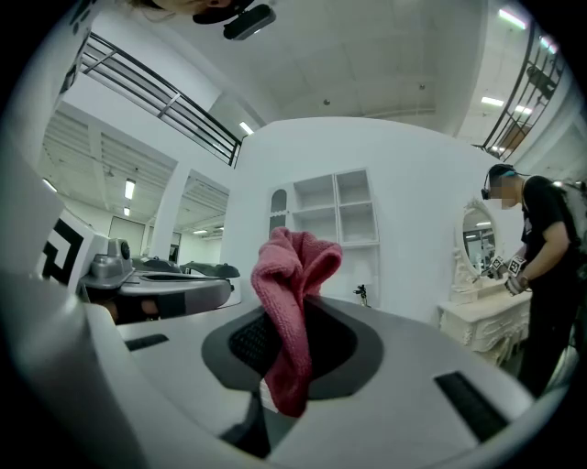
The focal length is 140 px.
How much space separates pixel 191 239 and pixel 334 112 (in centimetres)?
601.7

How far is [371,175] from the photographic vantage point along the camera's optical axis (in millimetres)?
980

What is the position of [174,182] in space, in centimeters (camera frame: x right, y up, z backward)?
(-129.7, 52.9, -111.9)

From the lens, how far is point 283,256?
0.315ft

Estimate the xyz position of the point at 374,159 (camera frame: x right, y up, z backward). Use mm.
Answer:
(637, 614, -994)

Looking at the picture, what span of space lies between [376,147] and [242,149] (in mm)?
1954

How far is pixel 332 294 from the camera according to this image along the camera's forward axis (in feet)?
3.32

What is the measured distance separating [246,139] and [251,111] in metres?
0.67

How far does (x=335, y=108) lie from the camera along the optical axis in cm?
219.5

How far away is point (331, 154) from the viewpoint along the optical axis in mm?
1184

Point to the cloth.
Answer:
(292, 301)

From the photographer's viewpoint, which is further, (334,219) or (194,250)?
(194,250)

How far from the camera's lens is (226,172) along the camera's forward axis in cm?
178.9

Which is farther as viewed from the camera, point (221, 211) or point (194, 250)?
point (194, 250)

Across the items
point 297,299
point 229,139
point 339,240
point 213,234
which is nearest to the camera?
point 297,299

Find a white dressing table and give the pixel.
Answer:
(478, 315)

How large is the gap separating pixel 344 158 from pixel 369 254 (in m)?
0.84

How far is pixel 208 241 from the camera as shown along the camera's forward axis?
160.69 inches

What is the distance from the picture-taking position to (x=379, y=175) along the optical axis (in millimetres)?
954
